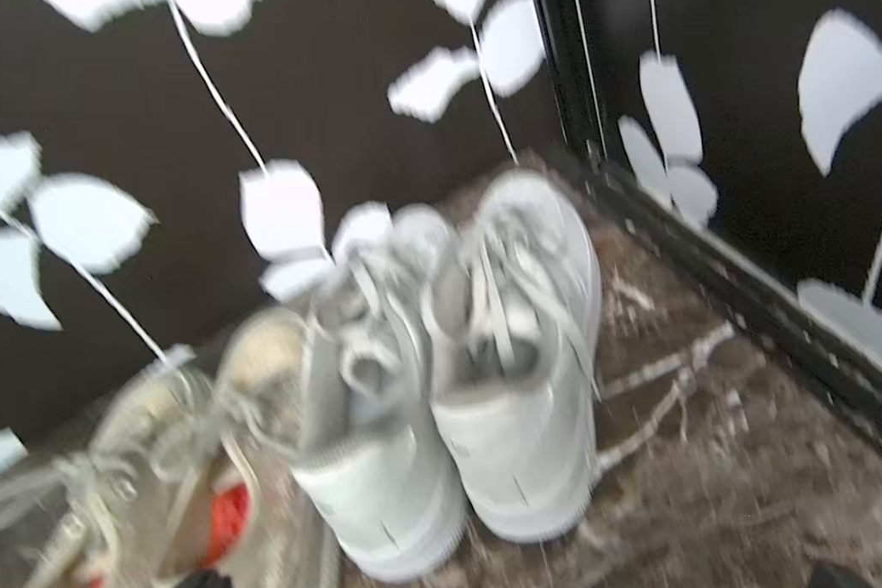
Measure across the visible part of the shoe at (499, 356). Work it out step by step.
Real size ≈ 9.0 cm
Edges: (434, 356), (593, 356)
Apparent size = 593 − 434 = 159 px
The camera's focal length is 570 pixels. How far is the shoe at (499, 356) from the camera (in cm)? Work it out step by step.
Distance = focal length × real size / apparent size = 570 × 9.0 / 159 = 32.3 cm
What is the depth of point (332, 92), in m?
0.50
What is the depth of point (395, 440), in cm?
28.7
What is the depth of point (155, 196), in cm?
47.9
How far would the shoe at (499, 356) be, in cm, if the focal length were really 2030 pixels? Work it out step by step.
Distance = focal length × real size / apparent size = 2030 × 9.0 / 159 = 114.9 cm
